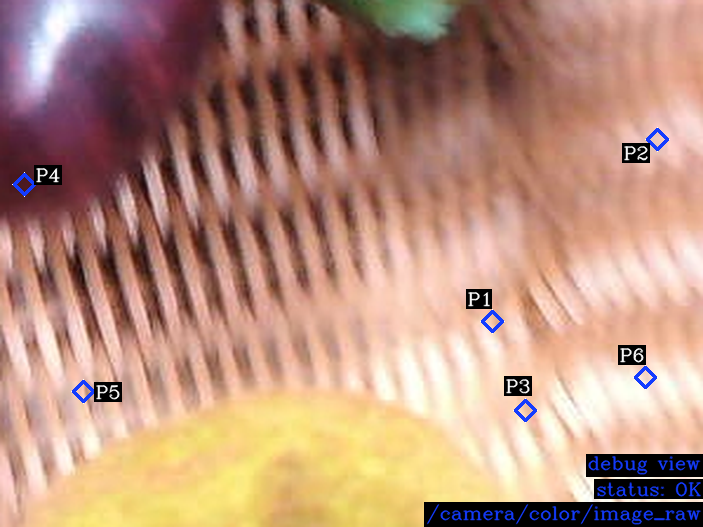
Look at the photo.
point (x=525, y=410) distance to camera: 0.206 m
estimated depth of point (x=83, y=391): 0.194 m
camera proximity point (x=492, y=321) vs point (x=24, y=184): Point (x=24, y=184)
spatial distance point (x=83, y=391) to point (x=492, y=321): 0.078 m
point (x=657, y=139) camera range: 0.160 m
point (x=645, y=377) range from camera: 0.176 m
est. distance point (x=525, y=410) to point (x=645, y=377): 0.034 m
